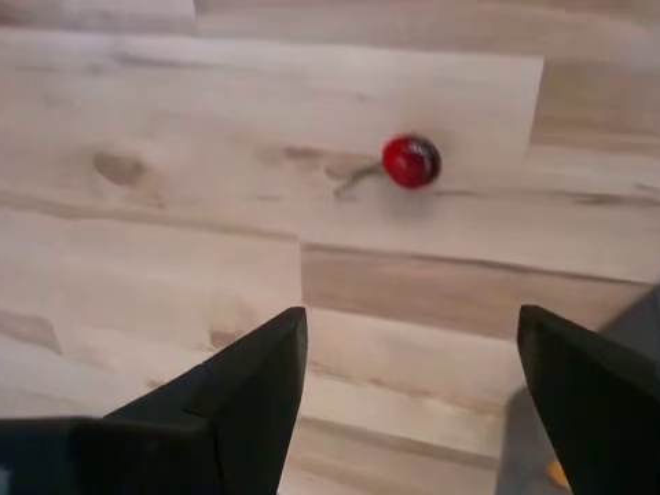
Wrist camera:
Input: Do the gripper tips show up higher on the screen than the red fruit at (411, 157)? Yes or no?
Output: No.
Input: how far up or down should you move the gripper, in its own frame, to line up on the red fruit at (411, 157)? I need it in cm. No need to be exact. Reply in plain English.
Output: For the arm to point straight at the red fruit at (411, 157), its up/down shift in the gripper's frame is 3cm up.
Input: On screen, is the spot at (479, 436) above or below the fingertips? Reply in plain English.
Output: The spot at (479, 436) appears below the fingertips in the frame.
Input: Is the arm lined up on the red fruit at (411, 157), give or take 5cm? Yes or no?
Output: yes
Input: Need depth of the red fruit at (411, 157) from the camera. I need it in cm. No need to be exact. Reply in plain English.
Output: The z-distance from the camera to the red fruit at (411, 157) is 18cm.
